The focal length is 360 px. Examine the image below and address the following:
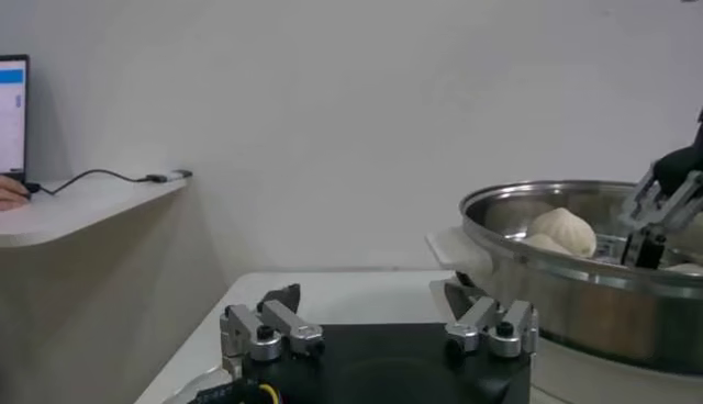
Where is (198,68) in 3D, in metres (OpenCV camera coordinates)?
(-0.294, -0.256, 0.672)

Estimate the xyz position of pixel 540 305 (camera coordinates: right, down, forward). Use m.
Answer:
(0.143, 0.077, 0.275)

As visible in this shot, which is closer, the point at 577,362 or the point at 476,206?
the point at 577,362

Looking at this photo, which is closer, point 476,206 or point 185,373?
point 476,206

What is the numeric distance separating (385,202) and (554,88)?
36.2 cm

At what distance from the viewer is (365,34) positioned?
2.076 feet

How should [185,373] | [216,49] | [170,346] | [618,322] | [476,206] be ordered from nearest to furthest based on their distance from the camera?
1. [618,322]
2. [476,206]
3. [185,373]
4. [216,49]
5. [170,346]

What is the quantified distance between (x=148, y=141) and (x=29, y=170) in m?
0.280

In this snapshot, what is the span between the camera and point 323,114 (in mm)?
675

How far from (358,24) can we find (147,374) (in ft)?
2.972

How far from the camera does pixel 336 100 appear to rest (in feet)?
2.184

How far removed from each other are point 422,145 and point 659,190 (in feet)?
1.457

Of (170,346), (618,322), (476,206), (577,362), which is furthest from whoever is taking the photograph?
(170,346)

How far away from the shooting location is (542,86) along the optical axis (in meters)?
0.630

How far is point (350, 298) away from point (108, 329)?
612mm

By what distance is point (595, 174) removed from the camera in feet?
2.167

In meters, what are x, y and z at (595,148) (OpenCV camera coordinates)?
(0.437, -0.103, 0.649)

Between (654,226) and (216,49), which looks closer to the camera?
(654,226)

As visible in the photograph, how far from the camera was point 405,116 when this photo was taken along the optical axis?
0.663 metres

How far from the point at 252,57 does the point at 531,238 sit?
55.8 centimetres

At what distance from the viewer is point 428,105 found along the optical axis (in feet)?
2.149

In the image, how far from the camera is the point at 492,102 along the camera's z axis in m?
0.644

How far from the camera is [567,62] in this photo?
61.7cm
